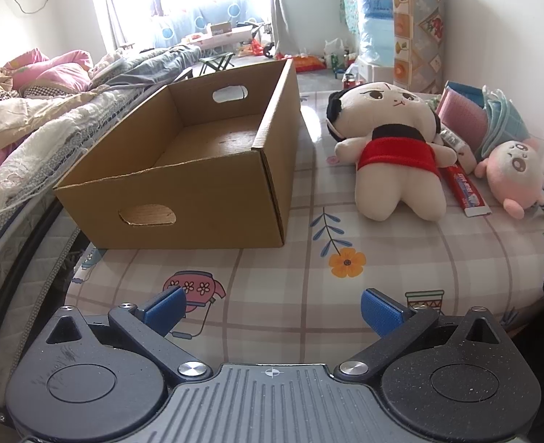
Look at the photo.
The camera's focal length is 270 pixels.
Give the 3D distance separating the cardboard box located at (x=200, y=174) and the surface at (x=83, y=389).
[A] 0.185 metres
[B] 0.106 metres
[A]
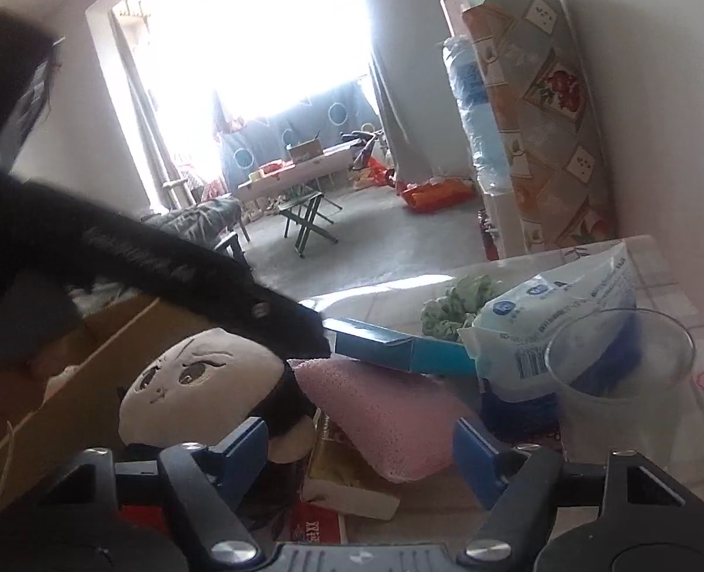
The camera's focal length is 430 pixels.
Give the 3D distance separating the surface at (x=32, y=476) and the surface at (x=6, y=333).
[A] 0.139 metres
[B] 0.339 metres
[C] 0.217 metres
[C]
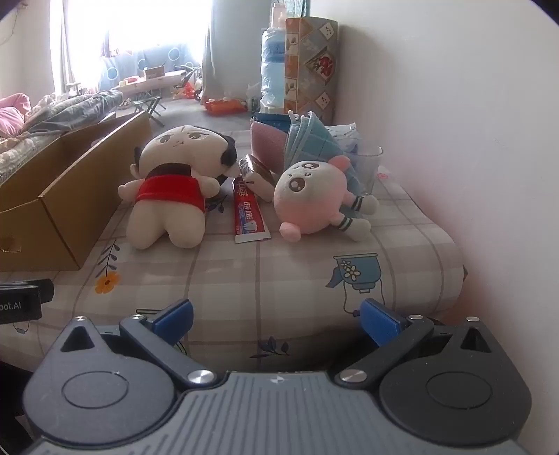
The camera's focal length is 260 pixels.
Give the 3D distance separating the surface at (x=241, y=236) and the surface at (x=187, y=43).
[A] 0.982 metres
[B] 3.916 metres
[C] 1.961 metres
[B]
